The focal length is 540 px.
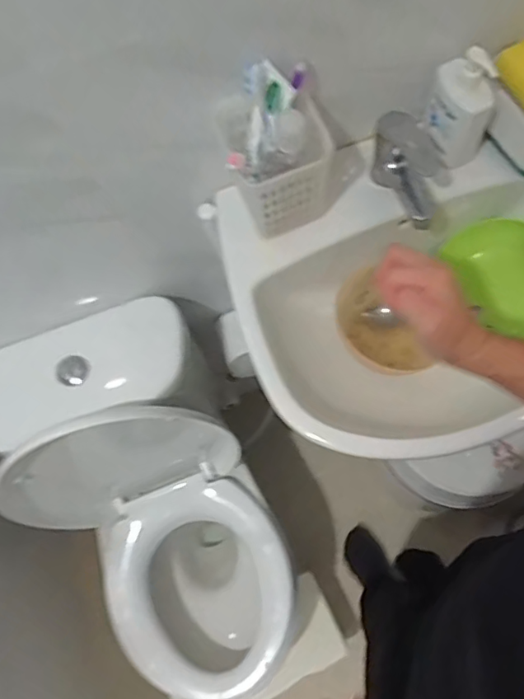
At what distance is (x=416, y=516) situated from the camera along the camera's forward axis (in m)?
1.332

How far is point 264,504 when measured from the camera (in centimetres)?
106.9

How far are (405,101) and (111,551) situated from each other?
0.921 m

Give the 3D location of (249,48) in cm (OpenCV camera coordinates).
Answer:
(-0.7, -29.2, 55.9)

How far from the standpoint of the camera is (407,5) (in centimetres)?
58.2

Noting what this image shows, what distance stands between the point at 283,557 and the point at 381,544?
1.406 feet

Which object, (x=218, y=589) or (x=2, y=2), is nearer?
(x=2, y=2)

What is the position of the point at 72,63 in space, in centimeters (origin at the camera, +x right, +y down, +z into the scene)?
(-15.8, -24.4, 51.4)

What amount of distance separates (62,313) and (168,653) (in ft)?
2.084

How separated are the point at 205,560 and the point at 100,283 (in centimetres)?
70.1

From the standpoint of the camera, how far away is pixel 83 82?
1.752 feet

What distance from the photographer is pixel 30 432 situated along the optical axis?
88.3 cm

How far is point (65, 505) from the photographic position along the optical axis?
1.052 meters

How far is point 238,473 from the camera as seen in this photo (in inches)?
43.18

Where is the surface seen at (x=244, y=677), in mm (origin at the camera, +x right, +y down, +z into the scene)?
(-29, 619, 986)

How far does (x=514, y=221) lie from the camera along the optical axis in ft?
2.335

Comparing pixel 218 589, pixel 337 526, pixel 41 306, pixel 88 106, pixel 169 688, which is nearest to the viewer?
pixel 88 106

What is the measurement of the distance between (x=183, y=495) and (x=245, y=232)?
23.91 inches

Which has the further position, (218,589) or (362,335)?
(218,589)

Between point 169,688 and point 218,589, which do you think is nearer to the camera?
point 169,688

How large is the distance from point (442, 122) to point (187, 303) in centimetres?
51.8

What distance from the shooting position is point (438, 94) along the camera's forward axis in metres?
0.645

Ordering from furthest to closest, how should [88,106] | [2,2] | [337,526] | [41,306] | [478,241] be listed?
1. [337,526]
2. [41,306]
3. [478,241]
4. [88,106]
5. [2,2]
